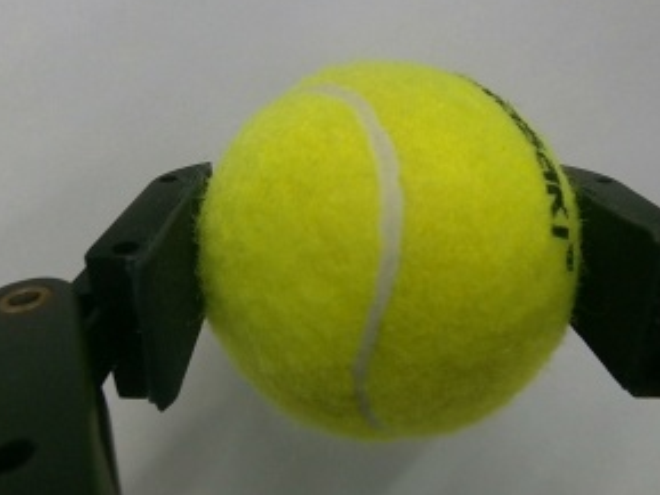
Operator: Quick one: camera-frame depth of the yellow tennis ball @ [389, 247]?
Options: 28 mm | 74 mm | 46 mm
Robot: 74 mm
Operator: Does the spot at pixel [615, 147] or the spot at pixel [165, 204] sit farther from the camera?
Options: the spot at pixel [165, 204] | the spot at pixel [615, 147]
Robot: the spot at pixel [615, 147]
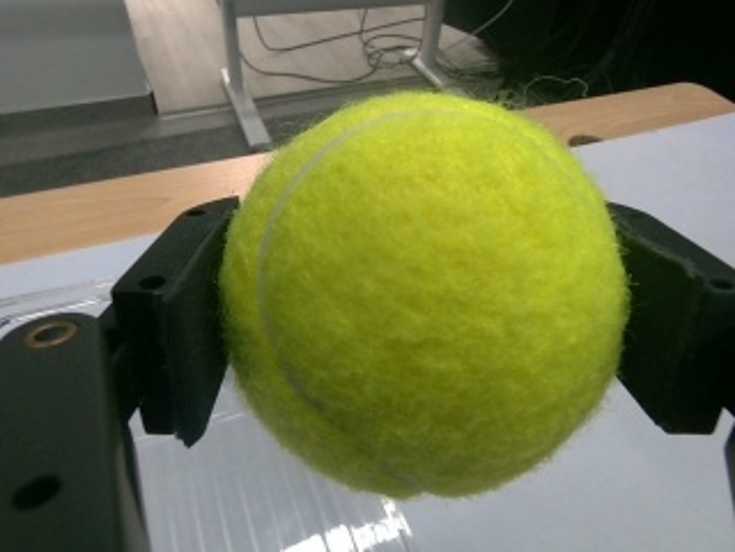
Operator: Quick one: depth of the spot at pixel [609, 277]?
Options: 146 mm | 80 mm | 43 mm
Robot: 80 mm
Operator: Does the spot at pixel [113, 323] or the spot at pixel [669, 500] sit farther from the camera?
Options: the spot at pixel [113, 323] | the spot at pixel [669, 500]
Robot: the spot at pixel [669, 500]
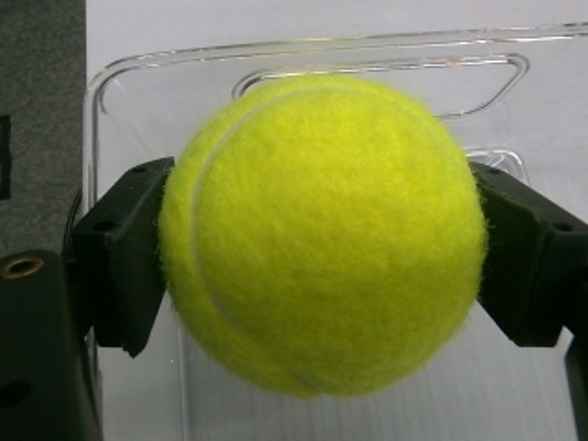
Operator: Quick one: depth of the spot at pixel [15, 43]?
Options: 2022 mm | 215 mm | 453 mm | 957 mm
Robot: 957 mm
